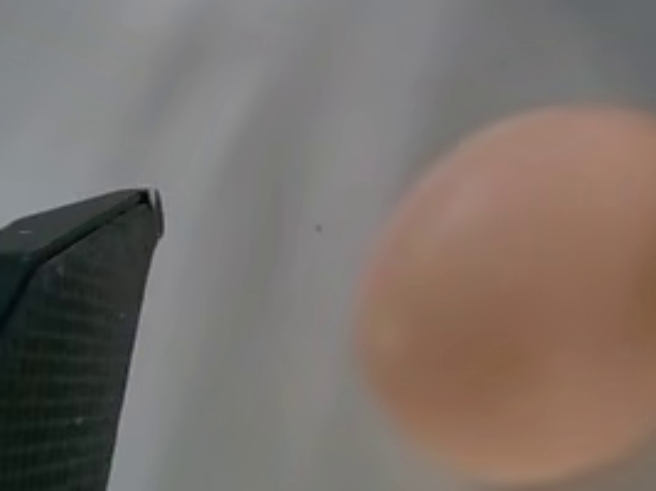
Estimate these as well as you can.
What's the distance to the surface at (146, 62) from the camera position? 19.1 centimeters
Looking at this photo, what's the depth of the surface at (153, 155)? 17.8 centimeters
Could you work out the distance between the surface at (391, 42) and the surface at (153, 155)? 4.8 centimeters
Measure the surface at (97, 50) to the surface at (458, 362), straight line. 11.6 centimeters
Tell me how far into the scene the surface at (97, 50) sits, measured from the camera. 19.6 centimeters
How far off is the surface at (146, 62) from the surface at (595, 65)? 8.6 centimeters
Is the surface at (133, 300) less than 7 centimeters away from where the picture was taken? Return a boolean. False
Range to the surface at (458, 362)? 11.1 centimeters
